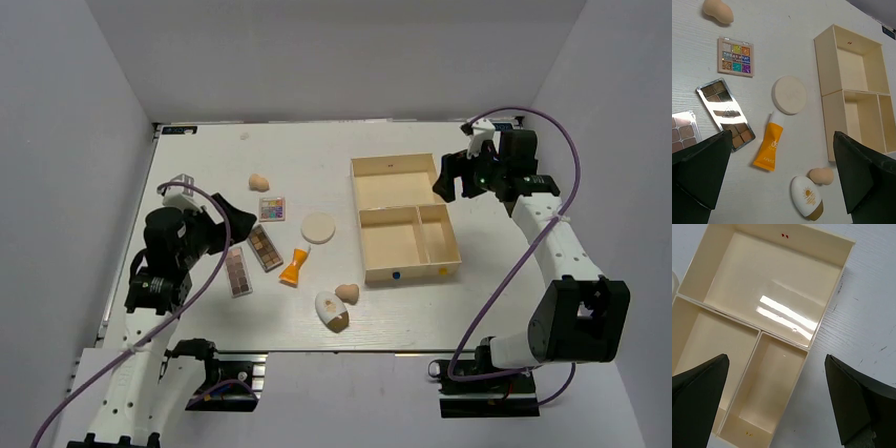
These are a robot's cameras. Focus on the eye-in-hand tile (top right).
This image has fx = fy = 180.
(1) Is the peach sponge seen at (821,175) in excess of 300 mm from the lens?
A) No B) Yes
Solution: B
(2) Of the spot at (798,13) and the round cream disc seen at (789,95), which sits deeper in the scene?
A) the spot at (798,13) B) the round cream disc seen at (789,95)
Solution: A
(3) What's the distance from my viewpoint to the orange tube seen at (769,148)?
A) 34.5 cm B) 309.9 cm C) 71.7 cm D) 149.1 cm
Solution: A
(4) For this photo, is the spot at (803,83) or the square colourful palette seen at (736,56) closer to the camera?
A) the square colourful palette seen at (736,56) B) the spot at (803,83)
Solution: A
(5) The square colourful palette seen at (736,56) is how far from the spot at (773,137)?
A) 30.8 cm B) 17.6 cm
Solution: B
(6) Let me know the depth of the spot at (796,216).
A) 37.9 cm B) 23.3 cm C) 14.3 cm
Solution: A
